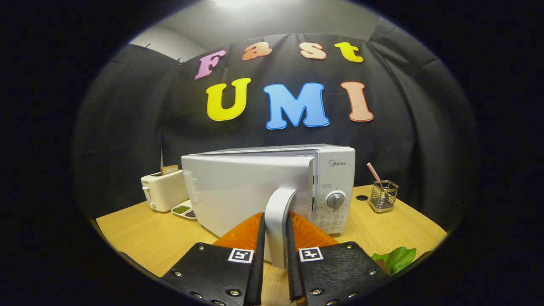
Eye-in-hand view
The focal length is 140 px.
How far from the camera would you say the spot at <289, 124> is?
around 70.3 cm
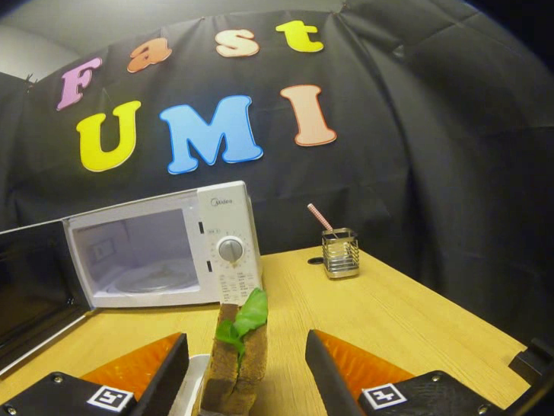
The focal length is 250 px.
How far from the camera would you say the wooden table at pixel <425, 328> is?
around 26.5 cm
